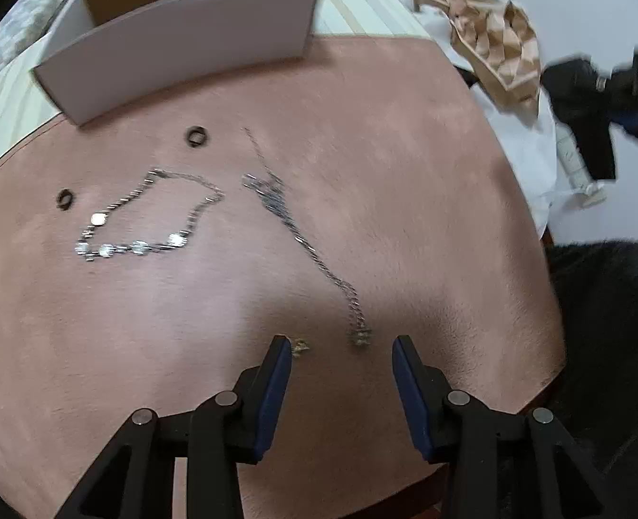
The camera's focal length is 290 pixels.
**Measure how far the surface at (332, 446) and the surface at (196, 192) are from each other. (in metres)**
0.158

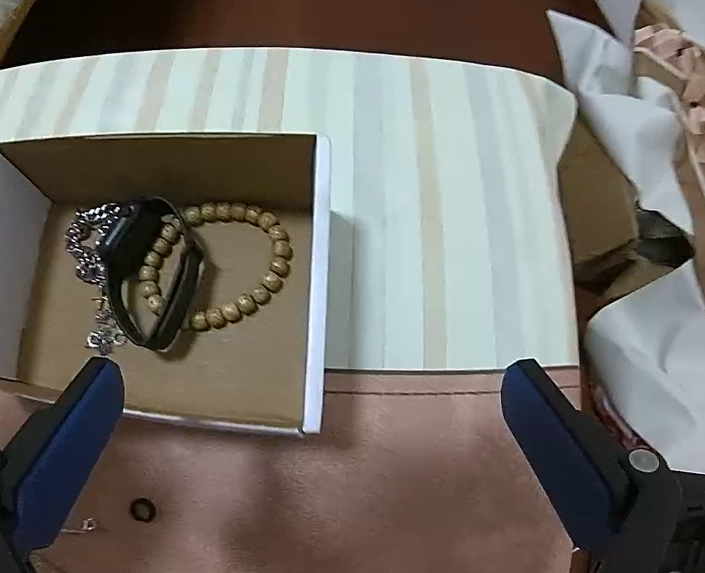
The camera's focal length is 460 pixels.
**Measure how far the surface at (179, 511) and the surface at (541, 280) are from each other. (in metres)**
0.234

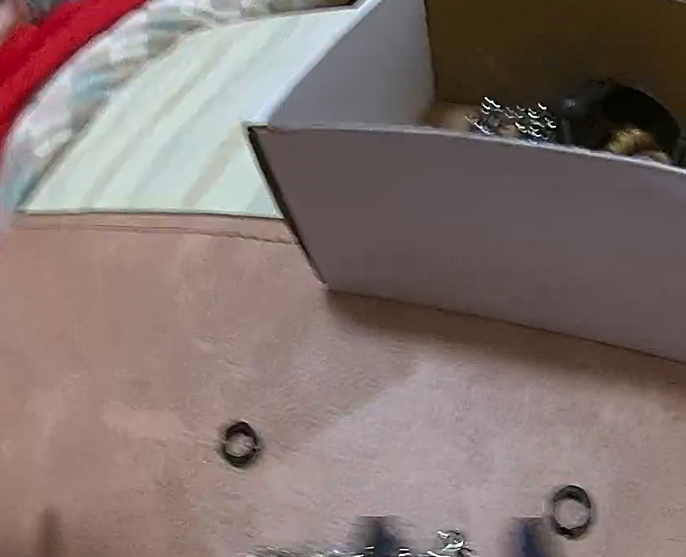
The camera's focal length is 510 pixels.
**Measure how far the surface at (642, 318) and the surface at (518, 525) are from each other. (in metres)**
0.067

